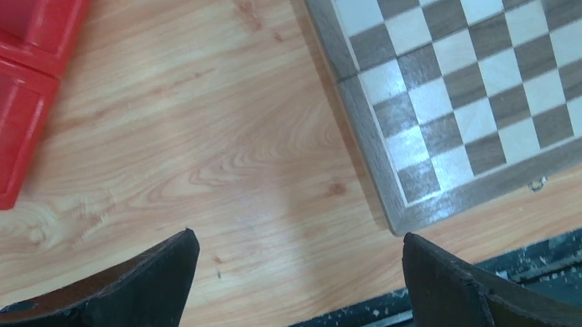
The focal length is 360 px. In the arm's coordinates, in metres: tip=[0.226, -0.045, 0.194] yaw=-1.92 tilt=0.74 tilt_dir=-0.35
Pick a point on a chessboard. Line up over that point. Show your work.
Chessboard: pixel (493, 80)
Going straight down, the gripper lands at: (297, 185)
Gap right in the picture ~ 0.160 m
Gap up in the picture ~ 0.091 m
Picture right, in the arm's axes = (cos(yaw), sin(yaw)) = (cos(-1.92), sin(-1.92)) = (-0.342, -0.940)
Picture up, in the arm's axes = (-sin(yaw), cos(yaw)) = (0.940, -0.342)
Move = gap right * picture right + gap up * picture up = 0.160 * (-0.342, -0.940) + 0.091 * (0.940, -0.342) = (0.031, -0.182) m
Goal = tip + move = (0.226, -0.045) + (0.031, -0.182) = (0.257, -0.227) m
Length of the move = sqrt(0.031**2 + (-0.182)**2) = 0.185 m
Lined up before moving (within 0.02 m)? 0.185 >= 0.02, so no
